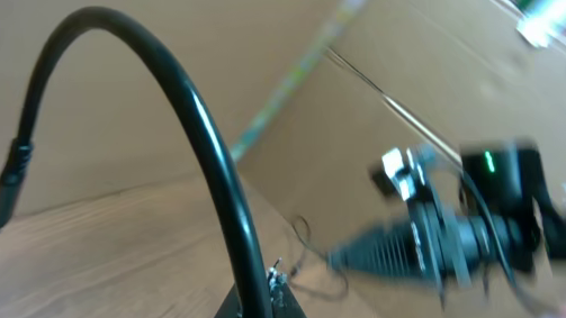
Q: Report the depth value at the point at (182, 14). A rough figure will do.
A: Close to 53 centimetres.
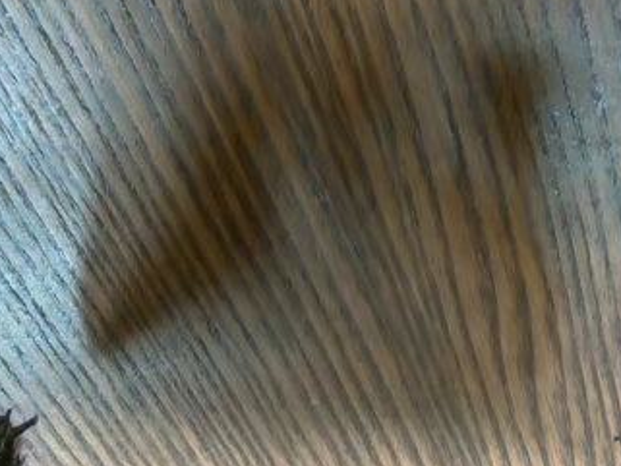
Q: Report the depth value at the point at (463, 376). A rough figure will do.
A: Close to 12 centimetres.
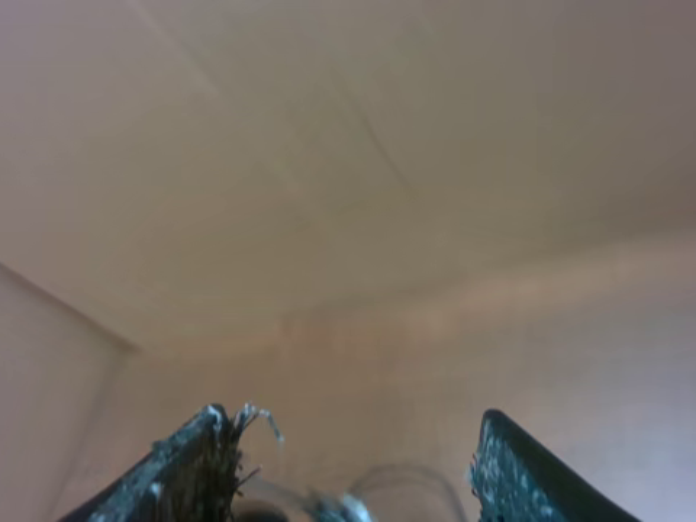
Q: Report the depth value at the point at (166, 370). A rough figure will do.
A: Close to 103 centimetres.
